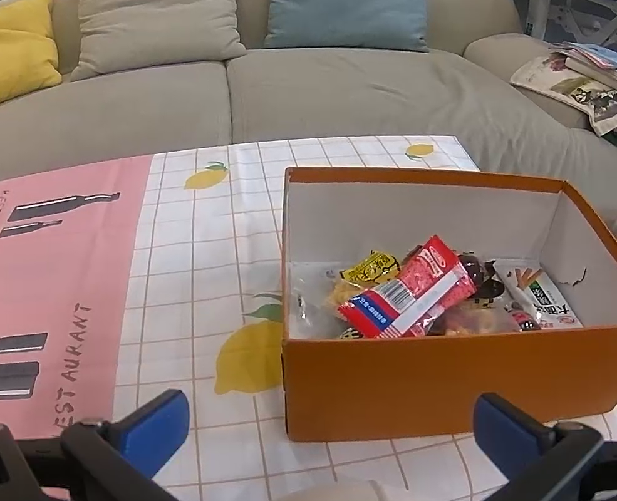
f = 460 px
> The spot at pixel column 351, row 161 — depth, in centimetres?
Somewhere near 69.8 cm.
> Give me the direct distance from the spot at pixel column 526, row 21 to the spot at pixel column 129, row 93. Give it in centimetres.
Approximately 140.2 cm.
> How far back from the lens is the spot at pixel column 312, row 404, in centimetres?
Roughly 30.2 cm from the viewpoint.
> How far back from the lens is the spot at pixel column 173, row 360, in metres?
Roughly 0.399 m from the viewpoint.
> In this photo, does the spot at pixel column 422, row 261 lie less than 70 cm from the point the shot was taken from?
yes
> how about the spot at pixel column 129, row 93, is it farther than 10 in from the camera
yes
